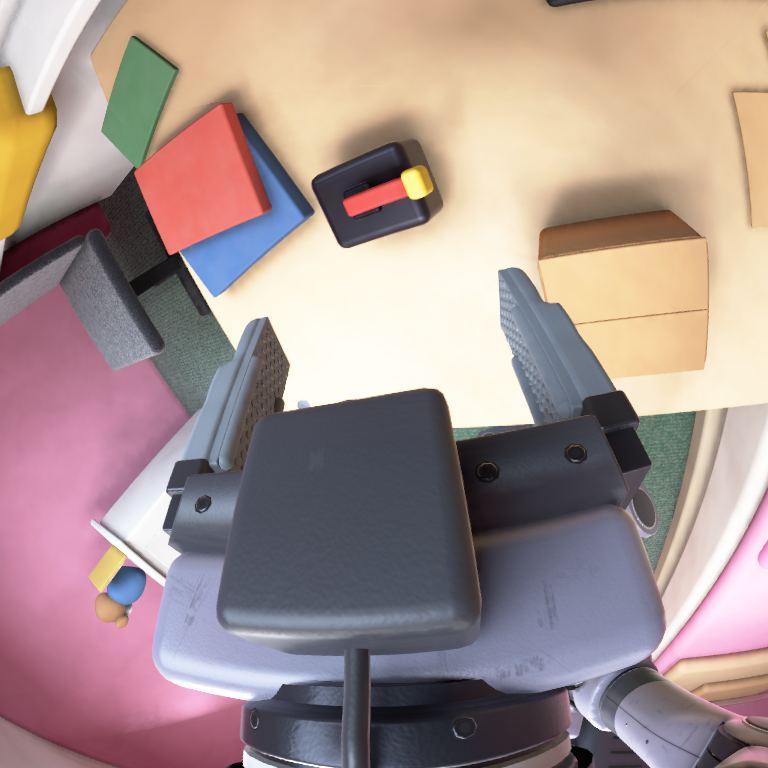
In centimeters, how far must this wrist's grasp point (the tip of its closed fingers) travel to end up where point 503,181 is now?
25.0

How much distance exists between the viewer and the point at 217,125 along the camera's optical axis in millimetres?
315

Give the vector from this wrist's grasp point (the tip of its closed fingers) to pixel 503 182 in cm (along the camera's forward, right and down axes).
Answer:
(15.5, 11.1, -16.2)

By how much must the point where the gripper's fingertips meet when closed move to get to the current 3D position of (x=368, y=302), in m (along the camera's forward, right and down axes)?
(0.301, -0.020, -0.072)

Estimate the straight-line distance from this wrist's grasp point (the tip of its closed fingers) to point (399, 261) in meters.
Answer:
0.273

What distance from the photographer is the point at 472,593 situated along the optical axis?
0.034 meters

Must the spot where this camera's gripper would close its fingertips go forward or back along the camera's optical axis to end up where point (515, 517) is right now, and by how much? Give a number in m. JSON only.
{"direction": "back", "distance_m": 0.096}

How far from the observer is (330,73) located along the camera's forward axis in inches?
11.45

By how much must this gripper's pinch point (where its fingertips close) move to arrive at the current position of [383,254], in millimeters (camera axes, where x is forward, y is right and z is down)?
(252, -1, -117)

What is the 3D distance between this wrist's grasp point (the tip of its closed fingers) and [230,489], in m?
0.100

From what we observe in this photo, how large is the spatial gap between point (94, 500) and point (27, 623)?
97.8 cm

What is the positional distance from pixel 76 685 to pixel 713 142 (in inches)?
132.16

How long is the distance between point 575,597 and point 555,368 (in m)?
0.064

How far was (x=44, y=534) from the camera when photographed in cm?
149.1

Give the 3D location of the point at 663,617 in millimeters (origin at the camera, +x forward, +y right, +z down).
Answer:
(40, 44, 37)

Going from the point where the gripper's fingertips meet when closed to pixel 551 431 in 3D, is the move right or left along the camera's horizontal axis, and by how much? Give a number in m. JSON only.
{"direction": "right", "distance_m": 0.032}

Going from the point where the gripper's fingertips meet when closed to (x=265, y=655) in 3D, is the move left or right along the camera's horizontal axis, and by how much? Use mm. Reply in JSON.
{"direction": "left", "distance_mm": 20}

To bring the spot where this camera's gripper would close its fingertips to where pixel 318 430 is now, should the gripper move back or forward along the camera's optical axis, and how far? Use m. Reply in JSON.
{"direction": "back", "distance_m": 0.101}

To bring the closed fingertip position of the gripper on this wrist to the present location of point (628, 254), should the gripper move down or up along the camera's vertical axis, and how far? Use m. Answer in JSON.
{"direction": "up", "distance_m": 0.067}

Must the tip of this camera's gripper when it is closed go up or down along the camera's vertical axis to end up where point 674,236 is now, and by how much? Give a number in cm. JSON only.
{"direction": "up", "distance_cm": 8.0}
